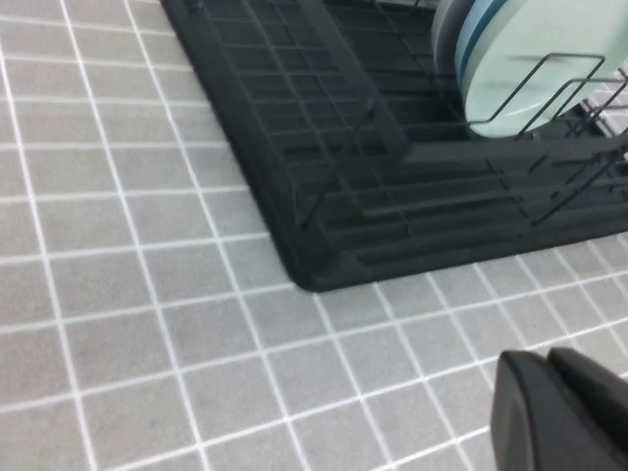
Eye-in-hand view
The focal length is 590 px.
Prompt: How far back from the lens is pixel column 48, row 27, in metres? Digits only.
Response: 0.423

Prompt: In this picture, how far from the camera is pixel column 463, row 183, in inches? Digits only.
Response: 19.4

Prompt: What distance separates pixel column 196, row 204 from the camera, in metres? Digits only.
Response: 0.392

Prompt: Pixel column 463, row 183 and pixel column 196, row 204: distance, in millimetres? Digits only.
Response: 227

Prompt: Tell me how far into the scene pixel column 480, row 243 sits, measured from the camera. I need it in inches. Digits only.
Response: 18.1

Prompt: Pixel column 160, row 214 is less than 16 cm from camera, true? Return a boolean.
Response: False

